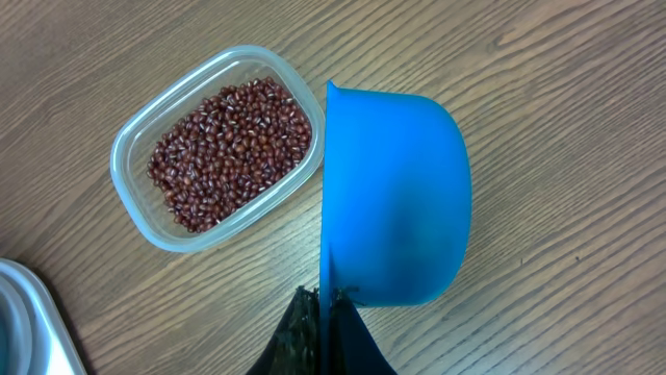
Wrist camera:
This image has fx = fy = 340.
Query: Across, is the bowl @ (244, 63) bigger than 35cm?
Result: Nope.
